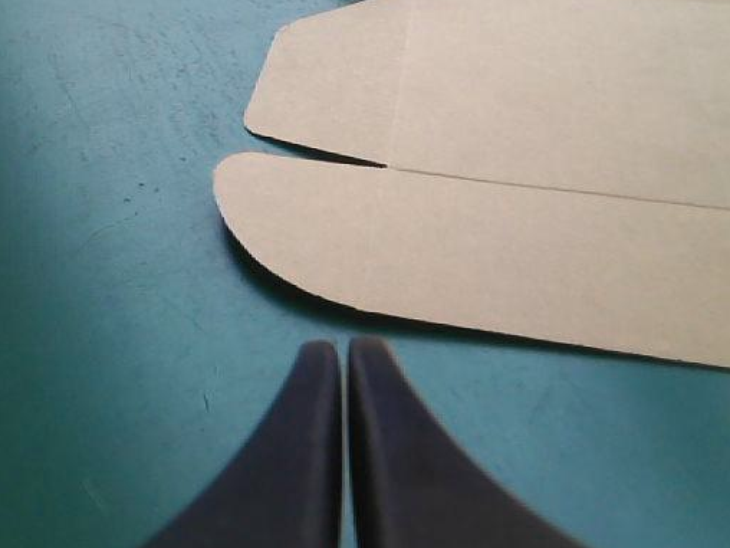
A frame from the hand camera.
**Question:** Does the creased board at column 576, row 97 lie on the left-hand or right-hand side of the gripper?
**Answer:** Right.

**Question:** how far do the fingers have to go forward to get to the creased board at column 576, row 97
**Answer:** 356 mm.

